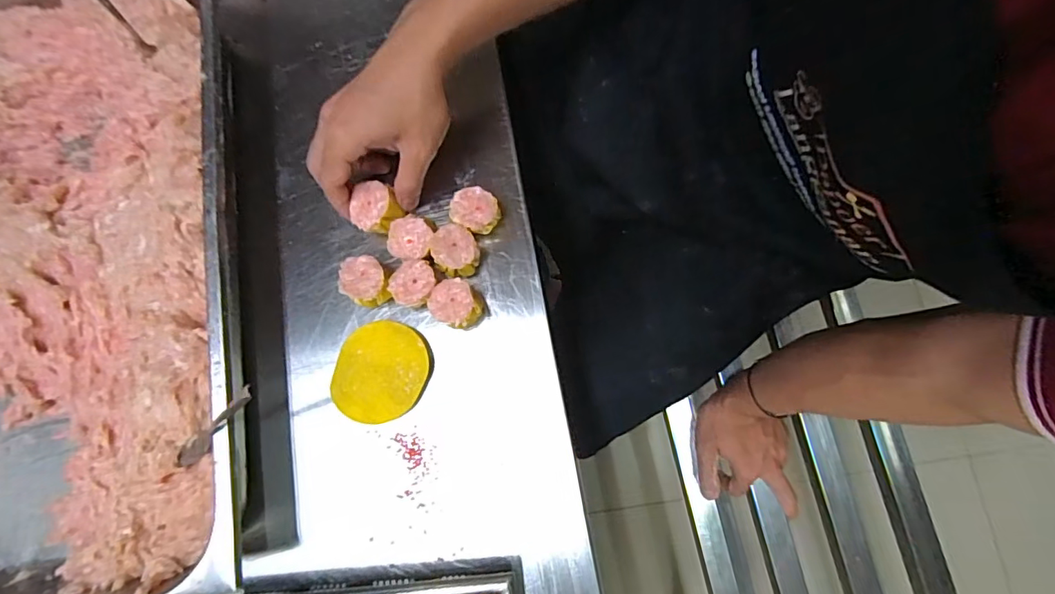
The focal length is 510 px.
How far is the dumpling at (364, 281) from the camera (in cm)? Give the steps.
Edge pixels: (337, 282), (387, 282)
True span ≈ 4.1 cm
Span in the image = 387 − 337 = 50 px
Depth = focal length × true span / span in the image = 510 × 4.1 / 50 = 41.8 cm
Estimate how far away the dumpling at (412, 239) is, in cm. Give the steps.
Edge pixels: (387, 235), (433, 235)
True span ≈ 3.8 cm
Span in the image = 433 − 387 = 46 px
Depth = focal length × true span / span in the image = 510 × 3.8 / 46 = 42.1 cm
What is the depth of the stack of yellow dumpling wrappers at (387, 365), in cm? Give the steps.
Edge pixels: (382, 319), (382, 424)
True span ≈ 8.5 cm
Span in the image = 424 − 319 = 105 px
Depth = focal length × true span / span in the image = 510 × 8.5 / 105 = 41.3 cm
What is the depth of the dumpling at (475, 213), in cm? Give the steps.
Edge pixels: (448, 211), (501, 211)
True span ≈ 4.4 cm
Span in the image = 501 − 448 = 53 px
Depth = focal length × true span / span in the image = 510 × 4.4 / 53 = 42.3 cm
